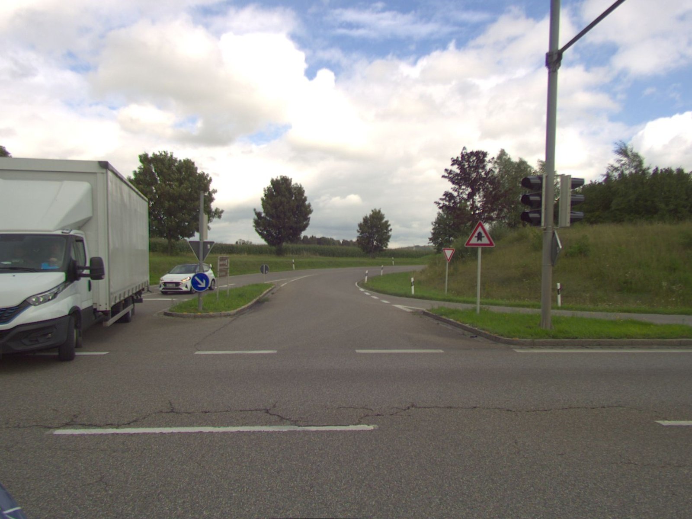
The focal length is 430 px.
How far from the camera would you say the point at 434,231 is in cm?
7878

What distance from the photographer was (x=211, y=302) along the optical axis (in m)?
15.3

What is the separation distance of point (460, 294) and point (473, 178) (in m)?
11.3

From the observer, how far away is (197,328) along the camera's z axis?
10793mm

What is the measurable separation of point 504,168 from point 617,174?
35.8 feet

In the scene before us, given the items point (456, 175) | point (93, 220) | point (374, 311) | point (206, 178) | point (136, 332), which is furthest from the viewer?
point (206, 178)

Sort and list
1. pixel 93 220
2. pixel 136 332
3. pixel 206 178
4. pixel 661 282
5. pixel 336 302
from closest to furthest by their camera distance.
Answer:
pixel 93 220, pixel 136 332, pixel 336 302, pixel 661 282, pixel 206 178

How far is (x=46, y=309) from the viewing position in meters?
6.46

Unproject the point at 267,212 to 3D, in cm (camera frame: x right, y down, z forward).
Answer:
(-1057, -608, 5706)

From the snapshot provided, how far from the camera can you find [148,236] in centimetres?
1374

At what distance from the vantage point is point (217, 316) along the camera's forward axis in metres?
13.3

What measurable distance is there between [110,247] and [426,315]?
975cm

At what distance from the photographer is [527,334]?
355 inches

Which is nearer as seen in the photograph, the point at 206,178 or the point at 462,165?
the point at 462,165

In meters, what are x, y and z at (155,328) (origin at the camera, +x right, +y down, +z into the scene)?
(-4.86, 1.70, 10.73)

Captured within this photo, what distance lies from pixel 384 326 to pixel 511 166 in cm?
3795

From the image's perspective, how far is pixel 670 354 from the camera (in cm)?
792

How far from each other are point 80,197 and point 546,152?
9.83m

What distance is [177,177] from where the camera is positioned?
42.1 meters

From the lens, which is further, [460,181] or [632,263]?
[460,181]

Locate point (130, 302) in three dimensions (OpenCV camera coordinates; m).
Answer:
(-6.03, 1.18, 11.73)

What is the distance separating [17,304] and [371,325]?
307 inches

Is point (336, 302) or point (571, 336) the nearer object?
point (571, 336)
